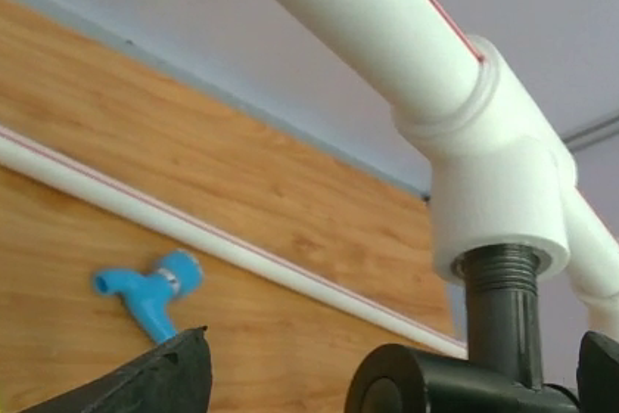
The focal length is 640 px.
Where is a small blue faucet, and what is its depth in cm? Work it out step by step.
Position in the image: (146, 289)
Edge pixels: (130, 310), (181, 251)
Size in the image = √((181 - 130)² + (310 - 251)²) = 78 px
True size ≈ 6.5 cm
Distance = focal length · true size / size in the image = 640 · 6.5 / 78 = 53.3 cm
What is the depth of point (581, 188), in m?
1.044
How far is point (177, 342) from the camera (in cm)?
12.8
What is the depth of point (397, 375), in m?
0.135
